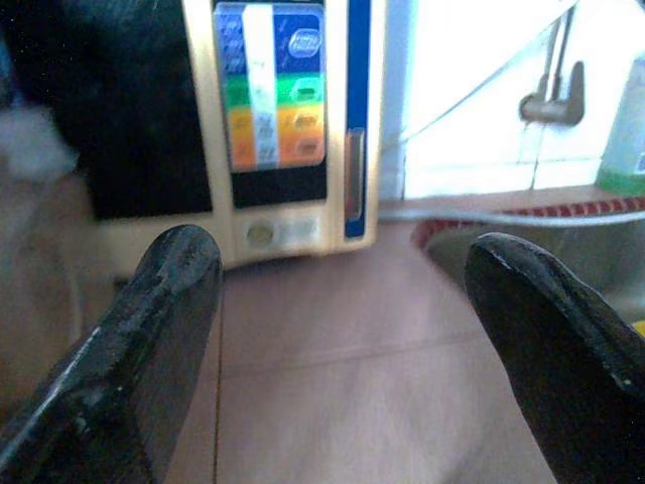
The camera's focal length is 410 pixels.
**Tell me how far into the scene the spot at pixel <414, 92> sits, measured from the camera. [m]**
Maybe 0.467 meters.

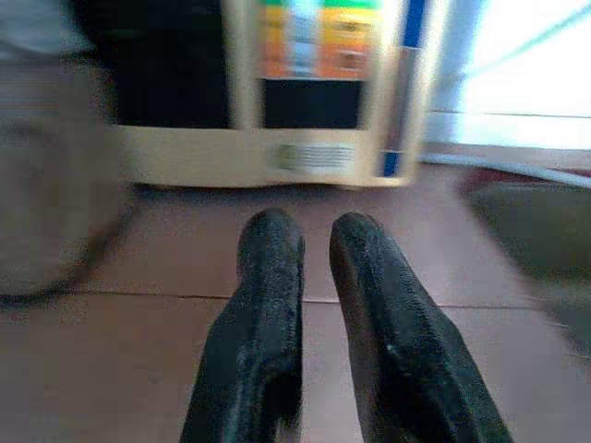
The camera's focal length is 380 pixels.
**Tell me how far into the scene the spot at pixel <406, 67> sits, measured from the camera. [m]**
Maybe 0.238 meters.

